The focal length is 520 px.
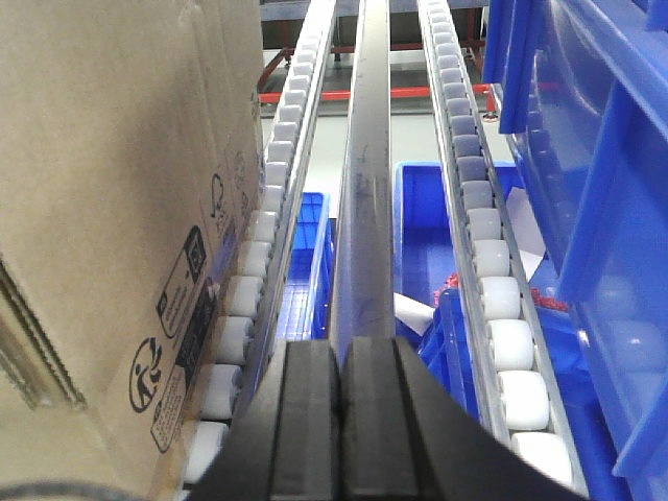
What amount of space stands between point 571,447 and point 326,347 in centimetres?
21.7

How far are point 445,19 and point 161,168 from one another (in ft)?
2.022

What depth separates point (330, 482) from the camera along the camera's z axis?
0.069 m

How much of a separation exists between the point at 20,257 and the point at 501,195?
36.2cm

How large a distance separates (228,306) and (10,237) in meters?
0.236

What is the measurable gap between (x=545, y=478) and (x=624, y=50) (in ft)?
0.634

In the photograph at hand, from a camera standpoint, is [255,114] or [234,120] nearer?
[234,120]

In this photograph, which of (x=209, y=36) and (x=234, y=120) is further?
(x=234, y=120)

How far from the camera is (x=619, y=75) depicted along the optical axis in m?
0.208

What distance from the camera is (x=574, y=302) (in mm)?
326

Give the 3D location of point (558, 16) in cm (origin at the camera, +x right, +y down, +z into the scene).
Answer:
(13.6, -13.1, 31.4)

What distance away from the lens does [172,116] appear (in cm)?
23.7

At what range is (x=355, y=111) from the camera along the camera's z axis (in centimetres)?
49.0

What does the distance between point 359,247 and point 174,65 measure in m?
0.155

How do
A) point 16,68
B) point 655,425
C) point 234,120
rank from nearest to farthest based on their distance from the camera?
point 16,68 < point 655,425 < point 234,120

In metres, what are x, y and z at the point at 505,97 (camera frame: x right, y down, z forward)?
(0.146, -0.115, 0.441)

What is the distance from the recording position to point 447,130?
1.618ft

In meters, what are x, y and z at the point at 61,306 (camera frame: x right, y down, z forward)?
(-0.080, 0.022, 0.153)

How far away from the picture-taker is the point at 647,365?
24.2 cm

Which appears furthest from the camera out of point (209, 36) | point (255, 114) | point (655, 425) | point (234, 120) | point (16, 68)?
point (255, 114)

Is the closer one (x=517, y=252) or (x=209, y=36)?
(x=209, y=36)

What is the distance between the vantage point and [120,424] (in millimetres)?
200

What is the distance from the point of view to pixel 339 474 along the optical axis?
73mm
